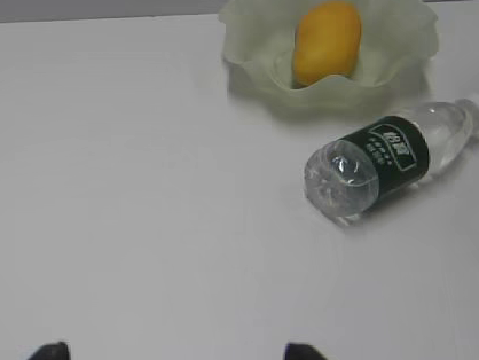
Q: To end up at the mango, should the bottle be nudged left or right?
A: left
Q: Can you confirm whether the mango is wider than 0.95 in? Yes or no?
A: Yes
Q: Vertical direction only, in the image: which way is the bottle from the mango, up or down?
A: down
